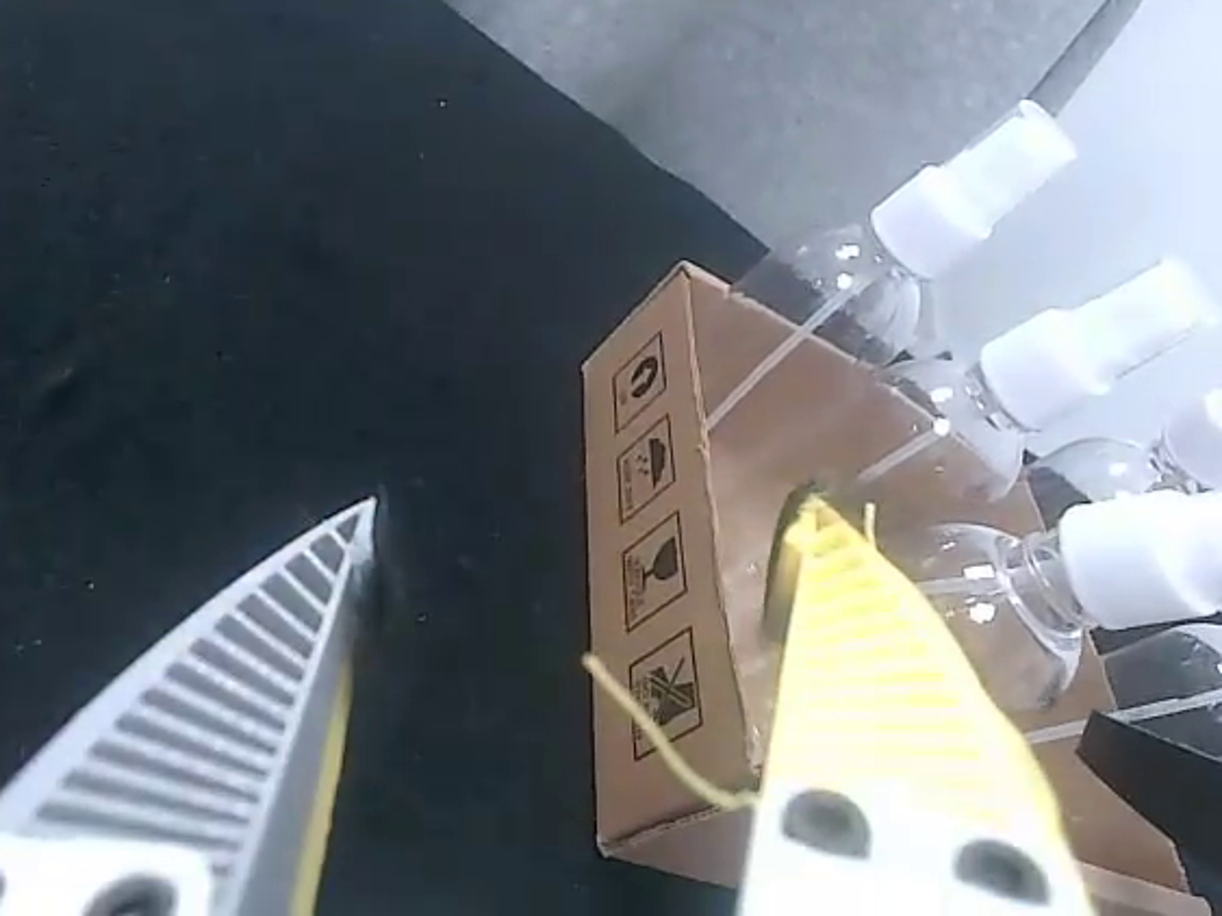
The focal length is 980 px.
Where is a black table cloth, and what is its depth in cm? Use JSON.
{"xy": [220, 248], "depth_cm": 27.6}
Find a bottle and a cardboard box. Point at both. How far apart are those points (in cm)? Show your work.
Bottle: pixel (847, 285), depth ≈ 25.5 cm
Cardboard box: pixel (684, 498), depth ≈ 23.9 cm
Difference in the image plane ≈ 6.9 cm
Depth difference = 25.5 - 23.9 = 1.6 cm
Straight-line distance = √(difference in the image plane² + depth difference²) = √(6.9² + 1.6²) = 7.1 cm
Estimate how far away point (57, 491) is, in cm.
20.7
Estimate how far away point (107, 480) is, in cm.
21.5
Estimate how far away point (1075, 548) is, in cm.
17.5
